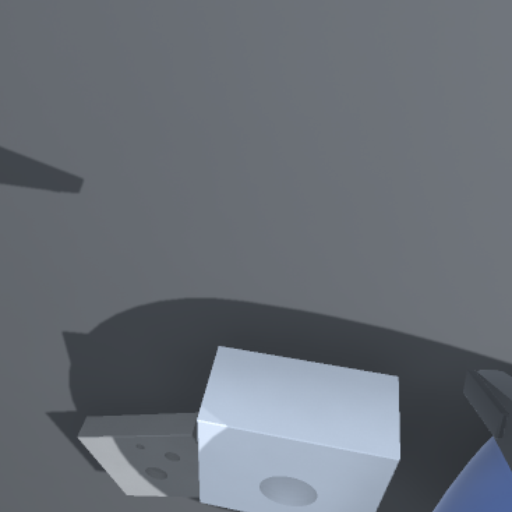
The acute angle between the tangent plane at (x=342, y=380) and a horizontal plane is 90 deg.
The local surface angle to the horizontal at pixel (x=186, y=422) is 90 deg.
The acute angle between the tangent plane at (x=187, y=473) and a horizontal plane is 0 deg.
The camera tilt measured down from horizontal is 51 deg.
